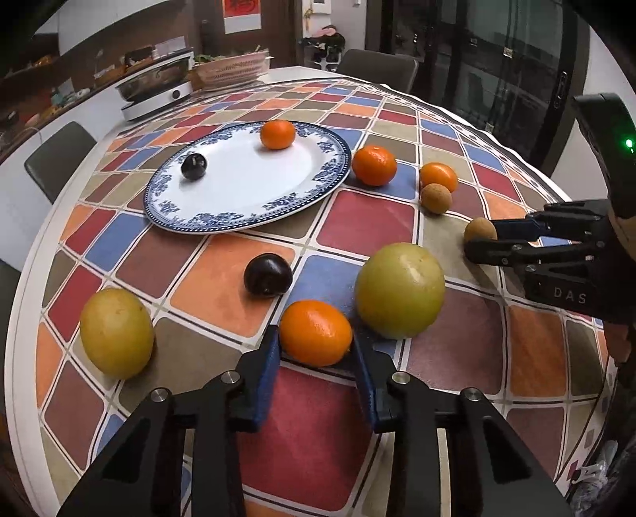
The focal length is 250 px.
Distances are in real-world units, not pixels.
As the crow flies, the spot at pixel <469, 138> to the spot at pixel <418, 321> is 411 millimeters.
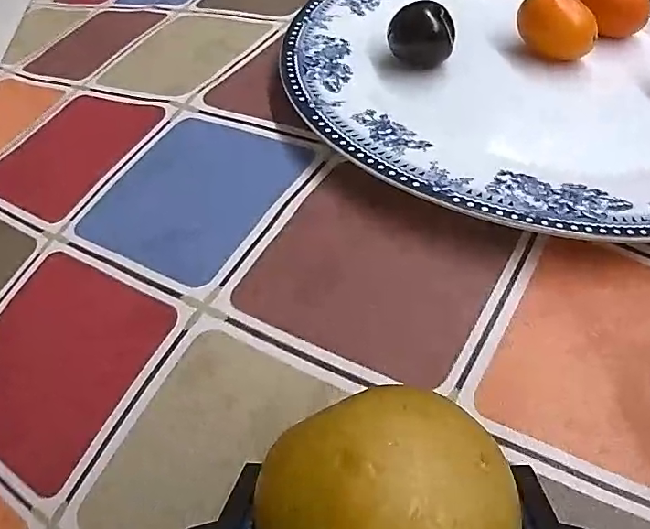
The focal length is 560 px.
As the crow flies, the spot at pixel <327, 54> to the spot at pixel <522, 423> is 160 millimeters.
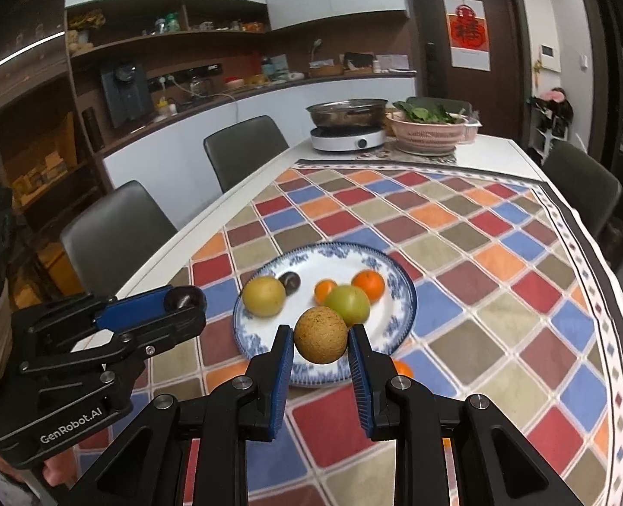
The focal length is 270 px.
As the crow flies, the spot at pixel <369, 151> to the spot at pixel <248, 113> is 933 millimeters.
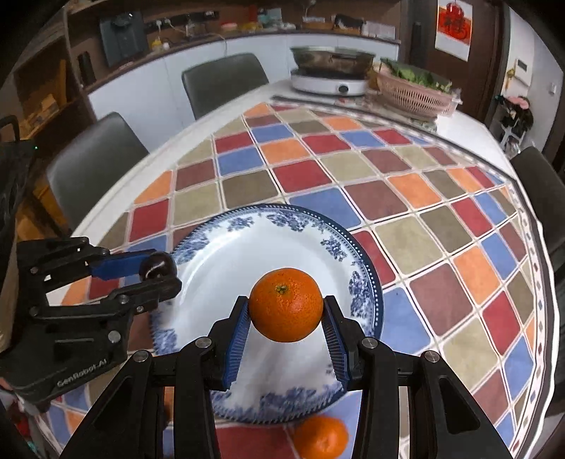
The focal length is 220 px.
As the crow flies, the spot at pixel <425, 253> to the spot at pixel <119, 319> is 276 millimeters.
